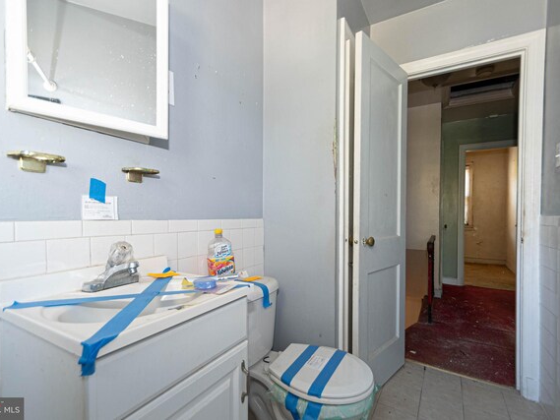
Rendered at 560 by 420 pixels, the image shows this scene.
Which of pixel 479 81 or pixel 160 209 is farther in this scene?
pixel 479 81

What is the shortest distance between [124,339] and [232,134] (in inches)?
45.3

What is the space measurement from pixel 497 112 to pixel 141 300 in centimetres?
461

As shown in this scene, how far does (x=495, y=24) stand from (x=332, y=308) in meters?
1.90

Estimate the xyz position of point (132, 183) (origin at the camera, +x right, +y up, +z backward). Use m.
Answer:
(-0.54, 0.10, -0.98)

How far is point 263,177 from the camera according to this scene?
1649 mm

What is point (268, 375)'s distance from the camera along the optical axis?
1.11 m

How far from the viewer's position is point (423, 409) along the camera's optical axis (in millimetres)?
1437

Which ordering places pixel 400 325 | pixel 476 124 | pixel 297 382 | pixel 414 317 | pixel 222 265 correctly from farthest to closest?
pixel 476 124 > pixel 414 317 > pixel 400 325 > pixel 222 265 > pixel 297 382

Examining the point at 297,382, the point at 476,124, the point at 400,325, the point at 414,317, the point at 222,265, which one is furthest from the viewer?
the point at 476,124

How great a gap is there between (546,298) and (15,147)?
2274mm

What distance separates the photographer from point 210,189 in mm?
1301

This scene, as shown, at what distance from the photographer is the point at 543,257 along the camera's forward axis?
1485 mm

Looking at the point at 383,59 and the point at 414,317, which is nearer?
the point at 383,59

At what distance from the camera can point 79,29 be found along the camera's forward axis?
0.84 meters

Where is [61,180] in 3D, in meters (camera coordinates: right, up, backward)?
(-0.65, 0.09, -0.79)

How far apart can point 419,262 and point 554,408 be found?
2.00m

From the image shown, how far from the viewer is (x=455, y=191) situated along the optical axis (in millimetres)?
3859

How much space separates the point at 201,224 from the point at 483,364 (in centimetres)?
207

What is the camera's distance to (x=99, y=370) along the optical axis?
0.45m

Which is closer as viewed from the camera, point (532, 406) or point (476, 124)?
point (532, 406)

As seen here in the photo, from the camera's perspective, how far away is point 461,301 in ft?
10.5

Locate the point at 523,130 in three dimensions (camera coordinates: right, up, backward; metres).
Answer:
(1.37, 0.45, -1.59)
